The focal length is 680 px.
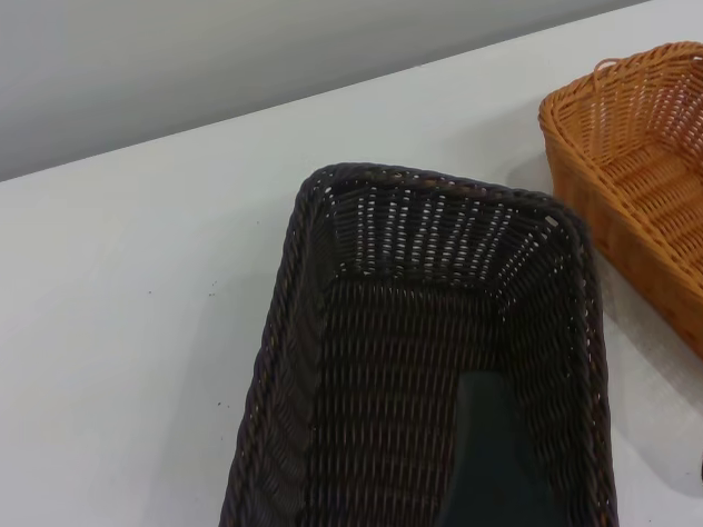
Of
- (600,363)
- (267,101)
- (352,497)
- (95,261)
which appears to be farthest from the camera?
(267,101)

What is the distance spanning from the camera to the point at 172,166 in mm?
616

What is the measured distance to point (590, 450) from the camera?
380mm

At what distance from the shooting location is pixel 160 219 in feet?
1.904

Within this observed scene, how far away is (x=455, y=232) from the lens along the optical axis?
1.674 ft

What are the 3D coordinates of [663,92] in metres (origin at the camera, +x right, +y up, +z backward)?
(0.285, 0.156, -0.628)

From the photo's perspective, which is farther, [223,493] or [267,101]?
[267,101]

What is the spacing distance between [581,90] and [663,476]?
1.018ft

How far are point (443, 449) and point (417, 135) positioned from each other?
321 millimetres

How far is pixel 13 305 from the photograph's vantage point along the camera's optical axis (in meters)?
0.525

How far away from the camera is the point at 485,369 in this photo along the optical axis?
49.9 centimetres

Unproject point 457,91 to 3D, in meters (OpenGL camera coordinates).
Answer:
(0.109, 0.176, -0.701)

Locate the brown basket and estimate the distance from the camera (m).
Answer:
(651, 173), 0.634 m

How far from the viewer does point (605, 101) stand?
23.42 inches

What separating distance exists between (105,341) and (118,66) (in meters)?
0.289

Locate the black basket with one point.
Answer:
[417, 329]

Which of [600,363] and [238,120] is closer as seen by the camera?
[600,363]

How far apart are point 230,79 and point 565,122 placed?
350mm

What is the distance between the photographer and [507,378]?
1.615ft
